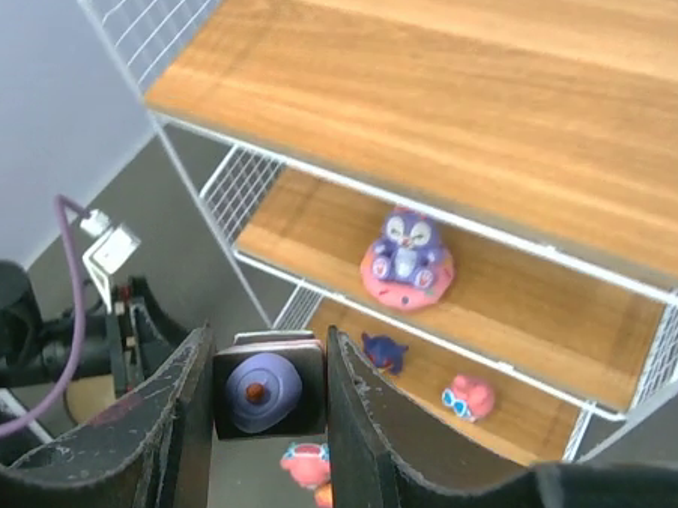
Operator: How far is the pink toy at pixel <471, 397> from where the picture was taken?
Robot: I'd say 21.5 in.
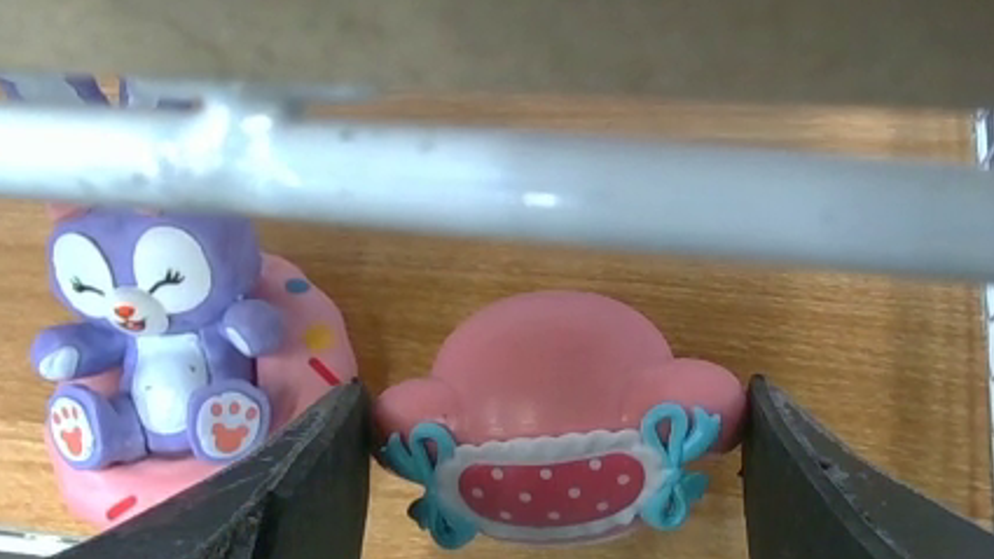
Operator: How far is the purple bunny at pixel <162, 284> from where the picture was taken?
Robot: I'd say 6.4 in.
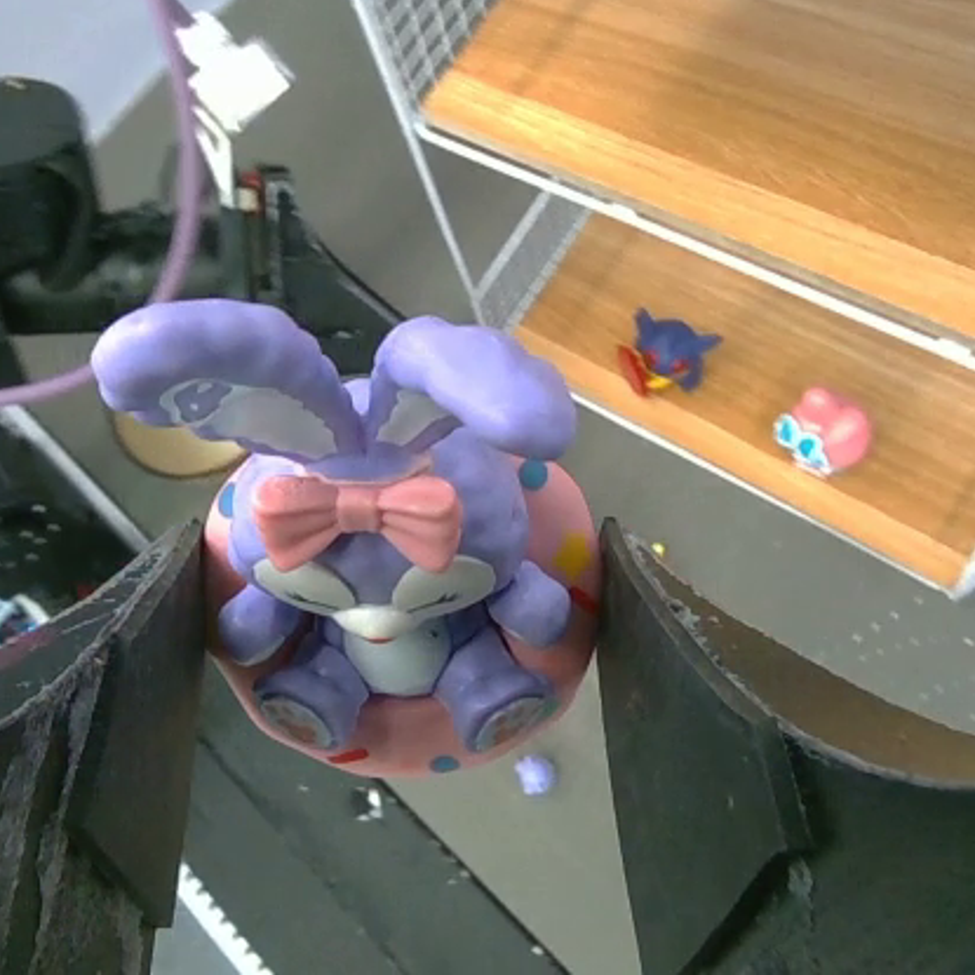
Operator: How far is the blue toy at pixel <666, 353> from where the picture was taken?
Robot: I'd say 19.9 in.
